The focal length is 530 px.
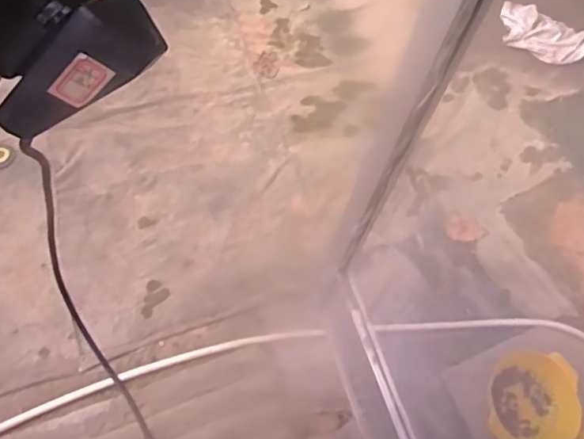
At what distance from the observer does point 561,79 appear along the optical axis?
5.902ft

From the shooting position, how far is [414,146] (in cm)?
181.0

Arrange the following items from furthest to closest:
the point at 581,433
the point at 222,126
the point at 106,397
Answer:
1. the point at 222,126
2. the point at 106,397
3. the point at 581,433

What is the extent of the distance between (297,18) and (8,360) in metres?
1.488

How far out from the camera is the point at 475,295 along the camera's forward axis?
156.7 centimetres

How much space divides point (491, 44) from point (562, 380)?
123.1cm

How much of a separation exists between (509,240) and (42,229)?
1.407m

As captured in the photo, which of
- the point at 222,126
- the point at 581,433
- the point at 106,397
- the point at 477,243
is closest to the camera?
the point at 581,433

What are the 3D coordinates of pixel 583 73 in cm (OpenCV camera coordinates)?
(105.8, -52.6, 179.0)

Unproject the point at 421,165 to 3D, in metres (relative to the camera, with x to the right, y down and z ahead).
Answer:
(0.448, -0.189, 1.785)

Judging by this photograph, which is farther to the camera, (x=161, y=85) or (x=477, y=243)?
(x=161, y=85)

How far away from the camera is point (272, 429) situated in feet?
4.396

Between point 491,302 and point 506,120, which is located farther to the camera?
point 506,120

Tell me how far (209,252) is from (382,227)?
0.561 metres

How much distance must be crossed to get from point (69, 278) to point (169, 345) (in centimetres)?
35.6

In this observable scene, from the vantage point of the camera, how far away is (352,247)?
1716 millimetres

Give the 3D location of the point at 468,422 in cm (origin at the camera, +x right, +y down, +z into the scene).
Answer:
(44.8, 50.4, 138.4)

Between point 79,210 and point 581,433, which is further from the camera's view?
point 79,210

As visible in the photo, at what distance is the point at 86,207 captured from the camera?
1736 millimetres

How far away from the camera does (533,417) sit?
1339 millimetres

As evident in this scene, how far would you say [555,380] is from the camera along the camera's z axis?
136.3 centimetres

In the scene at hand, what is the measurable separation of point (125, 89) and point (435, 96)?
3.760 feet

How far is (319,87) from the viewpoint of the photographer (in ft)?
6.274
